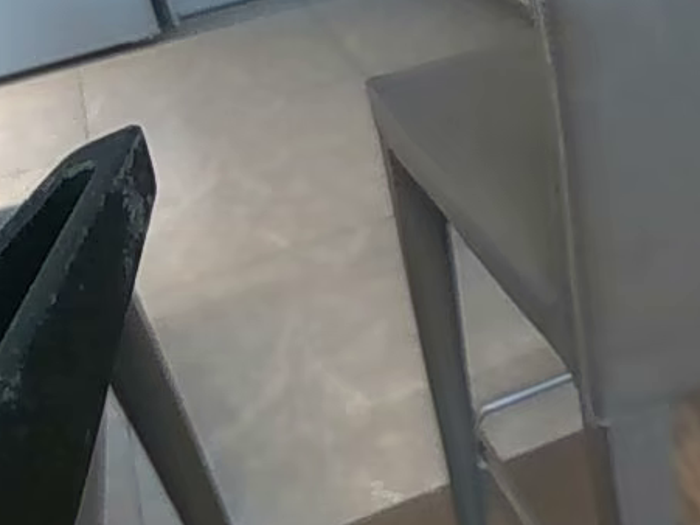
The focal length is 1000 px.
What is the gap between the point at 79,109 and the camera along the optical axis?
2.40 meters

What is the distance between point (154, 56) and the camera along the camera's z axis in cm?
260.3

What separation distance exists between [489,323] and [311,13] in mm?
1429

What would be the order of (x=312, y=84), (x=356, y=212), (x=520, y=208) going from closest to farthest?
(x=520, y=208) < (x=356, y=212) < (x=312, y=84)

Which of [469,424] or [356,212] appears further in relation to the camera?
[356,212]

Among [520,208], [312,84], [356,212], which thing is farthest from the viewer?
[312,84]

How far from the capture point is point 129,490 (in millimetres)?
1352

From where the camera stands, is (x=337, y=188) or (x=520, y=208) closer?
(x=520, y=208)

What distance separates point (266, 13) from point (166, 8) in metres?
0.26

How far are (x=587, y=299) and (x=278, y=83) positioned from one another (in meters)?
1.89

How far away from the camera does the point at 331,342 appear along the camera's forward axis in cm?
151.1

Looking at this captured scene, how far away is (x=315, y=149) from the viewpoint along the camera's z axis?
79.43 inches

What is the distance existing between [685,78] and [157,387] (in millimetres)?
553

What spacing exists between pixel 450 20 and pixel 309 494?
57.08 inches

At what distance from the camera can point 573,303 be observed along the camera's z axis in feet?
1.63

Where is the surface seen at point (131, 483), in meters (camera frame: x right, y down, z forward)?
(-0.276, 0.283, 1.362)

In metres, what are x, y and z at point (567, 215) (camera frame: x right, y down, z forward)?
(0.103, -0.023, 0.459)

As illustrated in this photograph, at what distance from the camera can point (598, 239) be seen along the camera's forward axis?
460mm

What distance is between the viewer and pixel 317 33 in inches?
98.55

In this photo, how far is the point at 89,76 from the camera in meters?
2.56

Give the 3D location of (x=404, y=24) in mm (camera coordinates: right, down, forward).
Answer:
(142, -596, 2444)

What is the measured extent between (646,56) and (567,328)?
16.9 centimetres
